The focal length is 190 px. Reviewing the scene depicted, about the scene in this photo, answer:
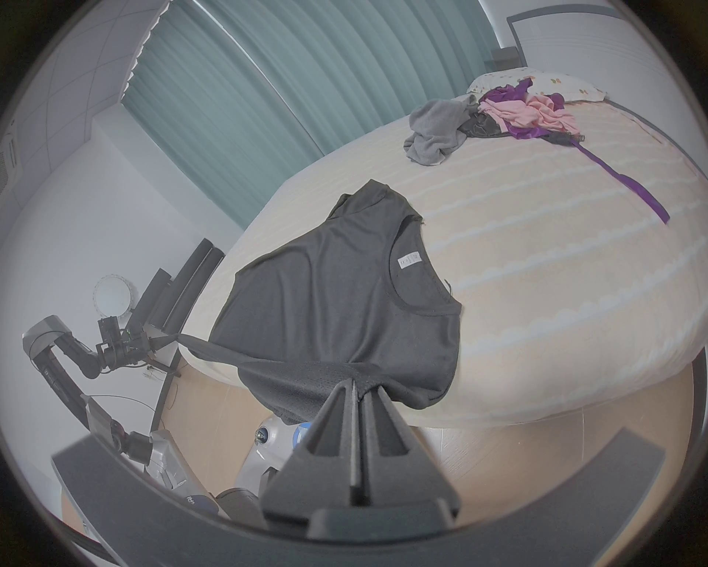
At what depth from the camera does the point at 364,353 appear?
8.34 inches

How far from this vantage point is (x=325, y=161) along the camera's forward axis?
1108 mm

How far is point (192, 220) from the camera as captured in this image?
72.61 inches

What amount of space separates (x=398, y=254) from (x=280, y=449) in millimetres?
499

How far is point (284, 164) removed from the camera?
1667mm

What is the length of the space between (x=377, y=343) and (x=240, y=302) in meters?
0.432

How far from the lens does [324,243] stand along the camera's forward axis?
1.352 feet

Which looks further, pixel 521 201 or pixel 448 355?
pixel 521 201

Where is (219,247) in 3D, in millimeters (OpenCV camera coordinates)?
(-1768, -477, 2189)

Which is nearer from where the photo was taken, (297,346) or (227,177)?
(297,346)

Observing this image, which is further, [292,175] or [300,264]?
[292,175]

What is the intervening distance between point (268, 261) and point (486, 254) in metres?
0.523

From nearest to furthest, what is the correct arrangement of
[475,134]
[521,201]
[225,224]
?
[521,201], [475,134], [225,224]

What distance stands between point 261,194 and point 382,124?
1.544 m

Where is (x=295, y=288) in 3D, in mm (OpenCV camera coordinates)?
(-116, 10, 370)

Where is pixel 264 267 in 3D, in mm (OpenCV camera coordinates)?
(-259, -47, 521)

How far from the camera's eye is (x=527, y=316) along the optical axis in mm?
147

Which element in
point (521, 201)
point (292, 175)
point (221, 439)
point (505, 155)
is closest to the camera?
point (521, 201)

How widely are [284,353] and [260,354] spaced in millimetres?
70

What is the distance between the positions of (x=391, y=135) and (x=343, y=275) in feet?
2.723

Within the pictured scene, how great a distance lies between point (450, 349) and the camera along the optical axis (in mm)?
172

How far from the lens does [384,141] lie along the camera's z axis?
72.3cm

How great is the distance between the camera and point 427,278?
235 millimetres
